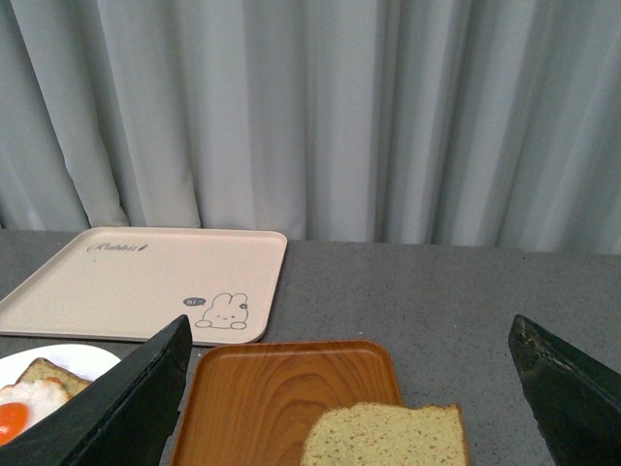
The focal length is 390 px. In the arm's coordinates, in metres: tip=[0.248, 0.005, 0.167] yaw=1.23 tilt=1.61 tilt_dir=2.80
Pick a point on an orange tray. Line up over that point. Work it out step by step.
Orange tray: at (277, 389)
Spot straight below the gripper: below the image
Gap right in the image: about -0.052 m
Gap up in the image: about 0.216 m
Image right, in the arm's axes = (cos(yaw), sin(yaw)) = (cos(1.23), sin(1.23)) = (0.334, 0.942)
Image up, in the arm's axes = (-sin(yaw), cos(yaw)) = (-0.942, 0.334)
Move = gap right * image right + gap up * image up = -0.052 * (0.334, 0.942) + 0.216 * (-0.942, 0.334) = (-0.221, 0.023) m
New position = tip + move = (0.248, 0.005) + (-0.221, 0.023) = (0.027, 0.028) m
Length of the move = sqrt((-0.221)^2 + 0.023^2) = 0.222 m
Lined up before the move (within 0.02 m)? 0.222 >= 0.02, so no
